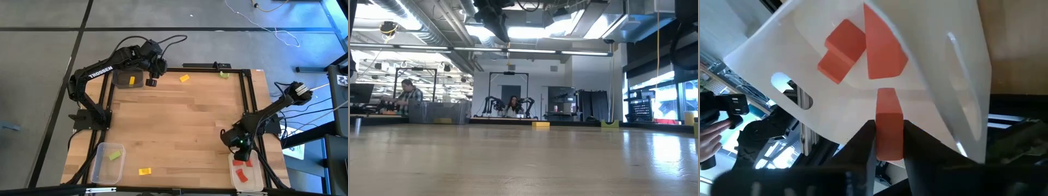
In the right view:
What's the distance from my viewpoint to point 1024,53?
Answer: About 0.102 m
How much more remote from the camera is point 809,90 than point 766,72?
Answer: About 0.035 m
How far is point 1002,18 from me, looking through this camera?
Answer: About 0.094 m
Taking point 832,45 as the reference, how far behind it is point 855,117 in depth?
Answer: About 0.070 m
